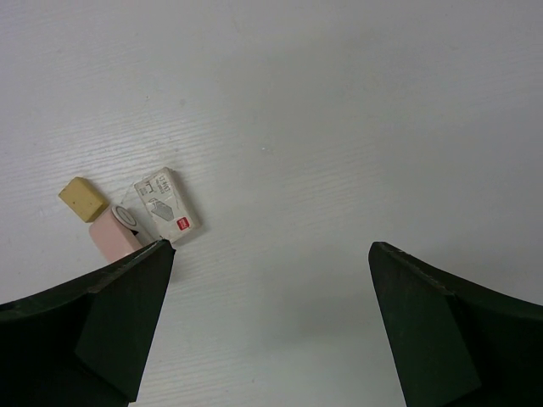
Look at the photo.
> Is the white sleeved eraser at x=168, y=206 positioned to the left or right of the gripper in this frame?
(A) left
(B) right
(A) left
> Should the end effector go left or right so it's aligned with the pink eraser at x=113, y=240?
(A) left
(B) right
(A) left
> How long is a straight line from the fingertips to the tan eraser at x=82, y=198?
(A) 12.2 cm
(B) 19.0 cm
(B) 19.0 cm
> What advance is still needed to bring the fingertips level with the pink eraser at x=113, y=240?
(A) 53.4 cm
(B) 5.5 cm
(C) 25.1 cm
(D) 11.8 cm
(B) 5.5 cm
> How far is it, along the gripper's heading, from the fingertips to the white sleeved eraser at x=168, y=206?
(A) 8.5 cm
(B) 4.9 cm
(A) 8.5 cm
